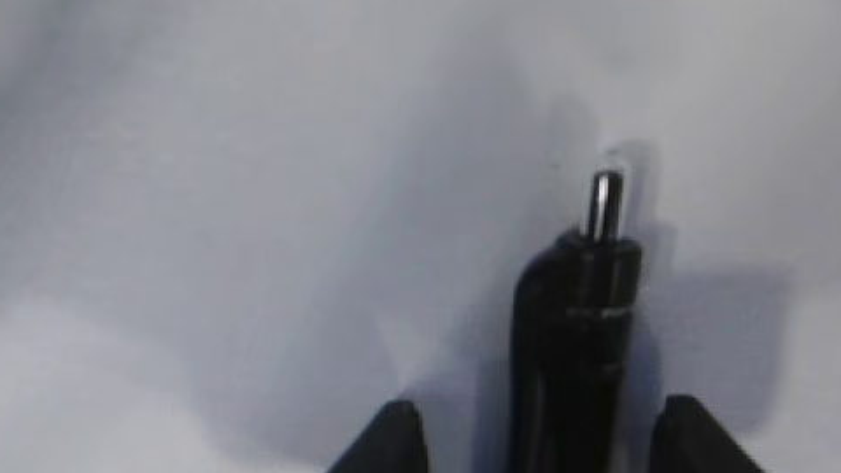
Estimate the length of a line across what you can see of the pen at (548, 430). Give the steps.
True span: about 1.4 cm
Opposite edges: (508, 424), (614, 440)
Apparent span = sqrt((614 - 508)^2 + (440 - 424)^2) = 107 px
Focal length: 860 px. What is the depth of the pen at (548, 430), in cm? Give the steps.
Distance = focal length * true span / apparent span = 860 * 1.4 / 107 = 11.3 cm
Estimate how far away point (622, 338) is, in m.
0.11
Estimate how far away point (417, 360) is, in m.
0.12
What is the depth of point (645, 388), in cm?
12.2
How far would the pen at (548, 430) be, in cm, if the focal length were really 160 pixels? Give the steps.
Distance = focal length * true span / apparent span = 160 * 1.4 / 107 = 2.1 cm
